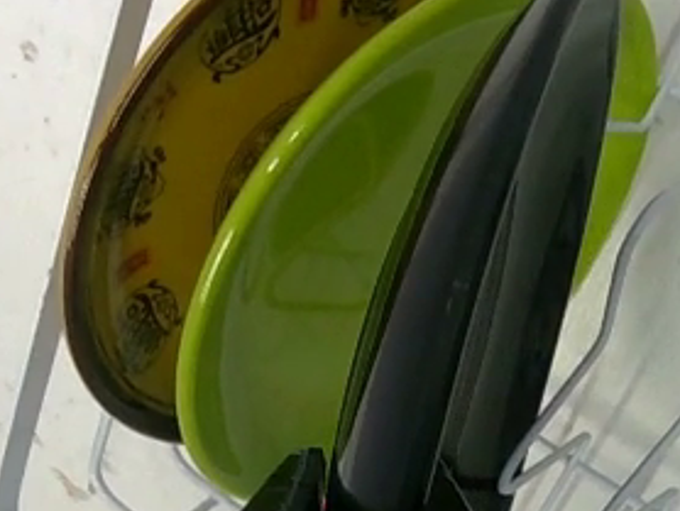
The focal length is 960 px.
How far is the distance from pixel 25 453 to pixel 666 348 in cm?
28.8

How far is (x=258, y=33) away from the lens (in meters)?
0.194

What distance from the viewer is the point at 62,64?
0.375 meters

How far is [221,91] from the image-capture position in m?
0.199

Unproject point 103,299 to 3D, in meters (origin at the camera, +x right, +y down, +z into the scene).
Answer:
(-0.050, 0.010, 0.208)

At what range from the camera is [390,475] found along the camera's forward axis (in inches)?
4.46

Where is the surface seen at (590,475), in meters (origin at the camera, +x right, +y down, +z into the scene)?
(0.081, 0.071, 0.298)

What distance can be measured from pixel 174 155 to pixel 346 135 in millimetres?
41

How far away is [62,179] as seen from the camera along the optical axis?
0.387m

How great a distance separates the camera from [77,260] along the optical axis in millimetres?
200

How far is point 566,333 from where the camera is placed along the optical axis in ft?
0.971

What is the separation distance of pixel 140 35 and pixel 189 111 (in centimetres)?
17.0

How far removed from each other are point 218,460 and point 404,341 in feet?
0.324

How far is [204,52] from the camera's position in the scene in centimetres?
19.4
